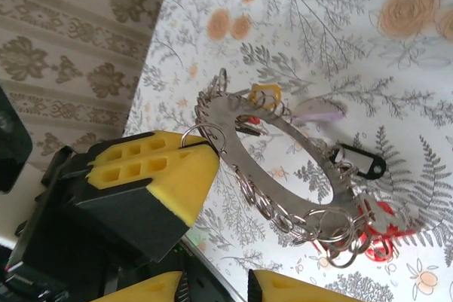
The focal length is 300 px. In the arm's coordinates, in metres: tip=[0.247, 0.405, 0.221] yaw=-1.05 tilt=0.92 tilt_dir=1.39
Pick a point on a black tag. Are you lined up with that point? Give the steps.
Black tag: at (356, 161)
Where the gripper would land if it went straight down: (390, 230)
Gap right in the picture ~ -0.023 m
Gap up in the picture ~ 0.058 m
Picture right, in the arm's axes = (cos(yaw), sin(yaw)) = (cos(-1.05), sin(-1.05)) = (0.498, -0.867)
Picture up, in the arm's axes = (-sin(yaw), cos(yaw)) = (0.867, 0.498)
Move = gap right * picture right + gap up * picture up = -0.023 * (0.498, -0.867) + 0.058 * (0.867, 0.498) = (0.039, 0.049) m
New position = tip + move = (0.247, 0.405) + (0.039, 0.049) = (0.286, 0.454) m
Length of the move = sqrt(0.039**2 + 0.049**2) = 0.063 m
Lined up (within 0.02 m)? 0.063 >= 0.02, so no
